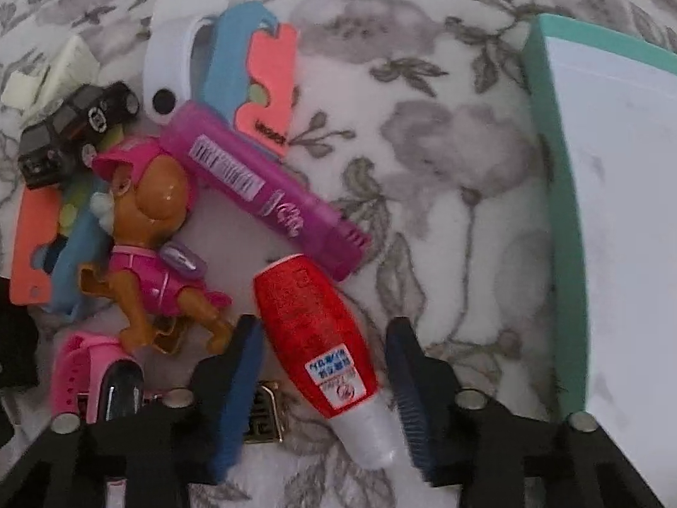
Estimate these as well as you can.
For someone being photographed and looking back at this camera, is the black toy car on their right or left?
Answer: right
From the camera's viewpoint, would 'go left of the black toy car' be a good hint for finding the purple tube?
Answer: no
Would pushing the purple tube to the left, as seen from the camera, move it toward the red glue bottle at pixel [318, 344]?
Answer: no
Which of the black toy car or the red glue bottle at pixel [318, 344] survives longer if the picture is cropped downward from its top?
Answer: the red glue bottle
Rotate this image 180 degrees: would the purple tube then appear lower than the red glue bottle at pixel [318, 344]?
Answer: yes
